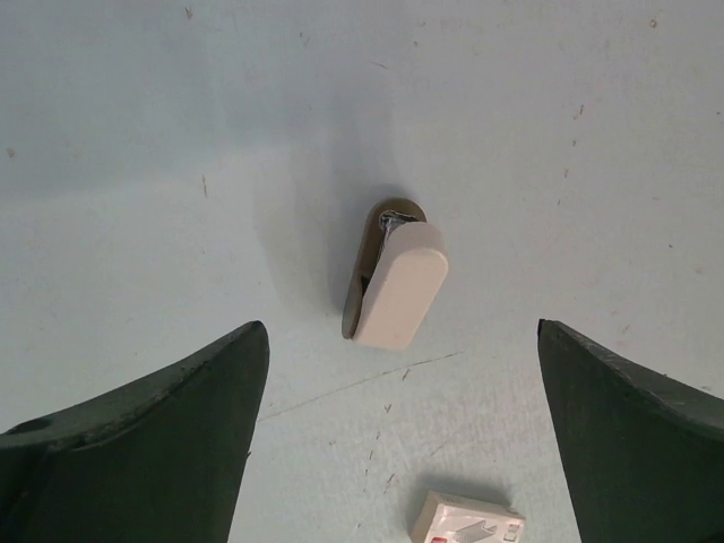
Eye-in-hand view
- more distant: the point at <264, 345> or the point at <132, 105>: The point at <132, 105>
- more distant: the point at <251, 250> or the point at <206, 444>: The point at <251, 250>
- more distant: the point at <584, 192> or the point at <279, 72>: The point at <584, 192>
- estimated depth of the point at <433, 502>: 248 mm
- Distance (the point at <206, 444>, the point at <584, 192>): 212 mm
